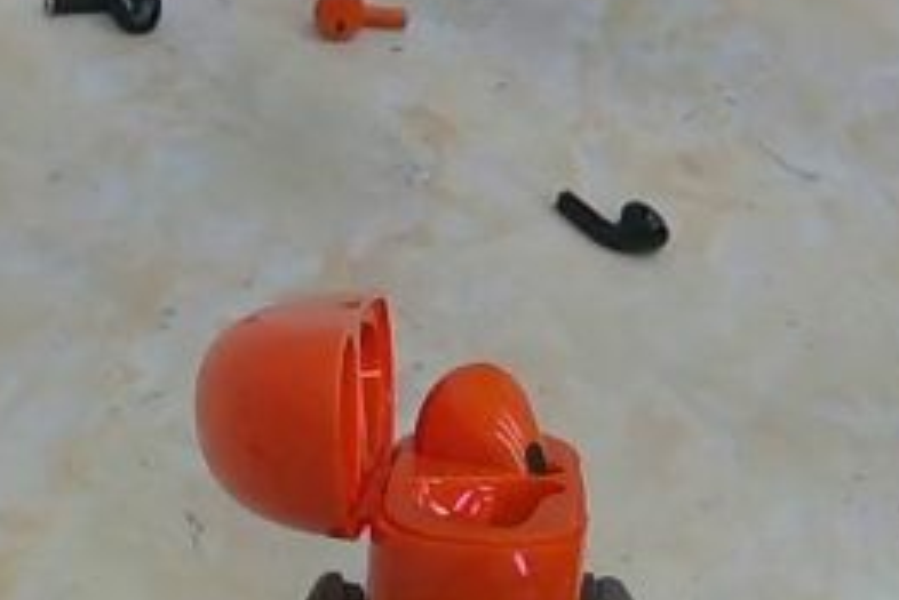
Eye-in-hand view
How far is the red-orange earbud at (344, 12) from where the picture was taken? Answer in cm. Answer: 40.3 cm
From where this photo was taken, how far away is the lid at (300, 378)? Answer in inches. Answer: 4.7 in
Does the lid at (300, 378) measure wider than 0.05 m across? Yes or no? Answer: No
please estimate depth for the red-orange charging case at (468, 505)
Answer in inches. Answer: 5.1 in
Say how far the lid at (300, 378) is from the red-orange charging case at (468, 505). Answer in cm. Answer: 2.1 cm
